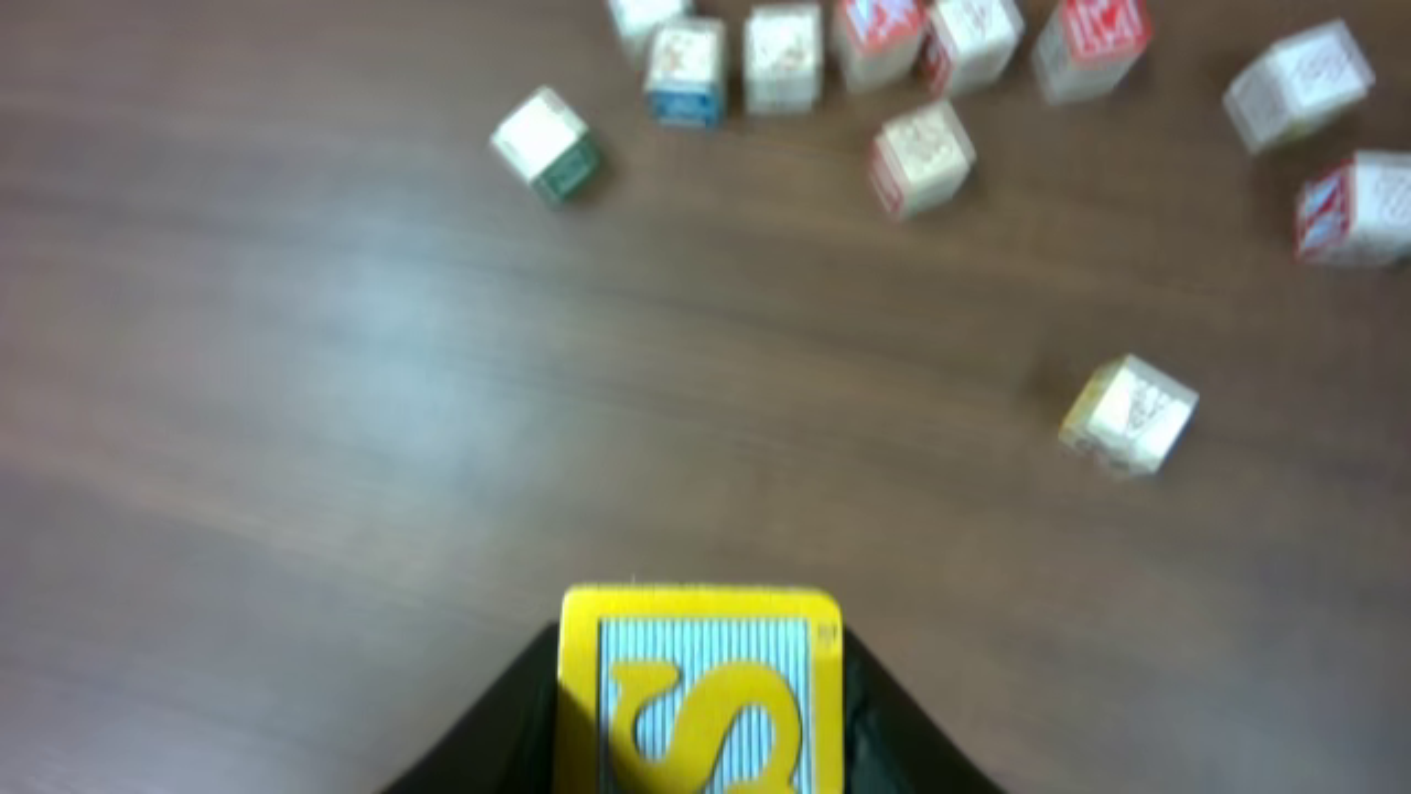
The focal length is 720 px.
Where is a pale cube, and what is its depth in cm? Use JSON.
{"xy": [922, 153], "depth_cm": 29.9}
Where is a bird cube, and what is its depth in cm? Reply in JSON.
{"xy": [1306, 80], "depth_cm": 28.9}
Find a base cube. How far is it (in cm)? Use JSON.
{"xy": [541, 142], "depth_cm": 32.0}
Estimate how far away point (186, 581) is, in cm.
33.1
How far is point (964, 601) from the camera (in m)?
0.296
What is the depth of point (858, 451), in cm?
31.1
